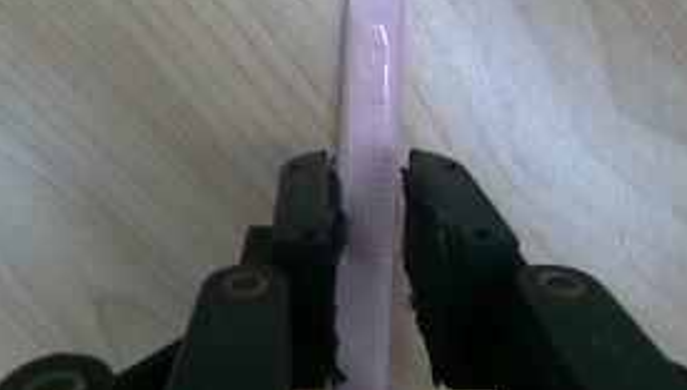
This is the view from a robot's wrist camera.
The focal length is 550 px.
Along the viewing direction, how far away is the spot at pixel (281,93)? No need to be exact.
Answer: I'd say 5 in.
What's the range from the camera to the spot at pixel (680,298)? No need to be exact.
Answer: It's 5 in away.
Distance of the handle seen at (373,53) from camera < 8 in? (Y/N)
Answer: Y
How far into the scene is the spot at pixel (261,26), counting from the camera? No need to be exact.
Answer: The depth is 5 in.
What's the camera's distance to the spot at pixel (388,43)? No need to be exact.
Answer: 5 in or so.
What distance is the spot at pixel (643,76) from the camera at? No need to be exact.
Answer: Roughly 5 in.
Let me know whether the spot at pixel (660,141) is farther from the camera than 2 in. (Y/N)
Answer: Y
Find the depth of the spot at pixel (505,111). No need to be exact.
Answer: Roughly 5 in from the viewpoint.
